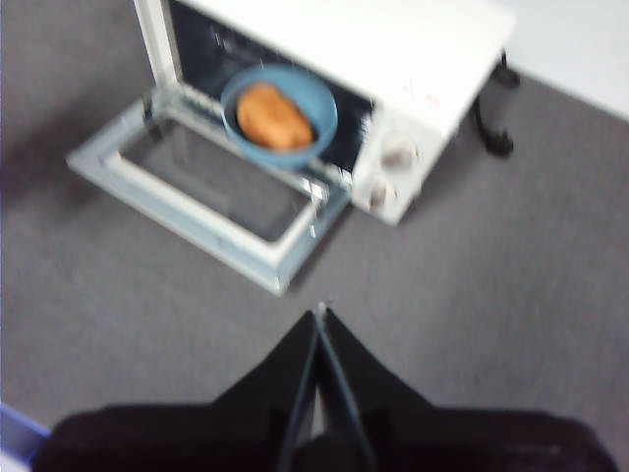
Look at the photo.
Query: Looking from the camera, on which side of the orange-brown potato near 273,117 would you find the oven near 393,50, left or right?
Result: right
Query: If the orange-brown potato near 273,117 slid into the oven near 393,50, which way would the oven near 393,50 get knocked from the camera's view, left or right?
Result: right
